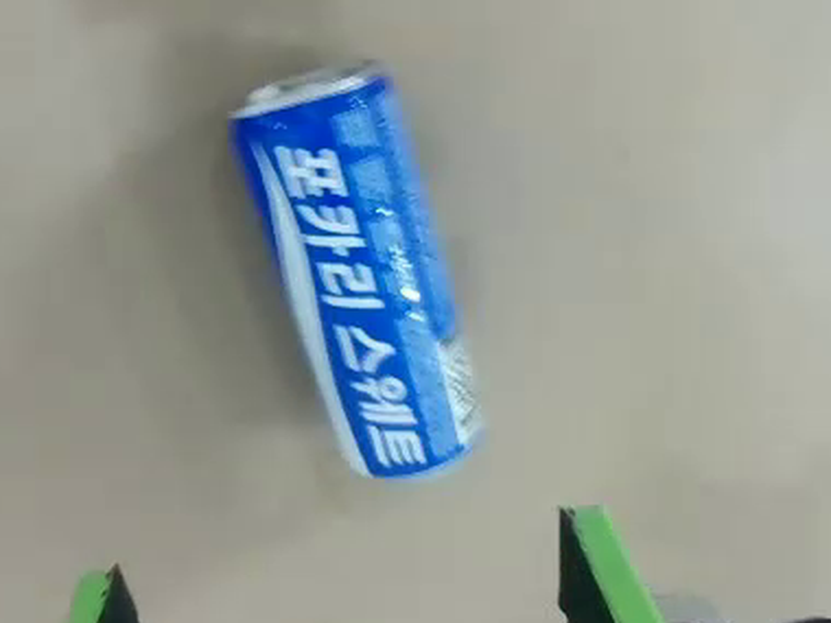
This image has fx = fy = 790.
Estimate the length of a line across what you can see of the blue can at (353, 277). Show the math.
True size ≈ 4.9 cm
Opposite edges: (288, 299), (438, 249)
Apparent size = √((438 − 288)² + (299 − 249)²) = 158 px
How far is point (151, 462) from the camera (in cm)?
29.4
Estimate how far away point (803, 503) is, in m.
0.39
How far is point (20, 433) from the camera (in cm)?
27.9
